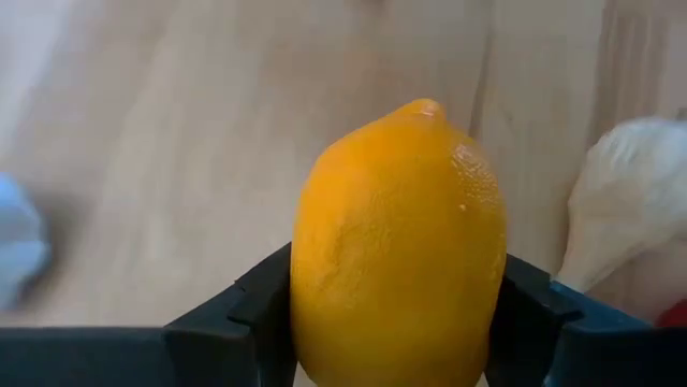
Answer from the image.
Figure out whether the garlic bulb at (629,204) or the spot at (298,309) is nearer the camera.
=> The spot at (298,309) is nearer.
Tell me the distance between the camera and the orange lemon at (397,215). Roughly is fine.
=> About 0.07 m from the camera.
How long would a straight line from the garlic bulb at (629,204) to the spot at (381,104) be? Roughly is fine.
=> 0.09 m or so.
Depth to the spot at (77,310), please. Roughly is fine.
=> Roughly 0.13 m from the viewpoint.
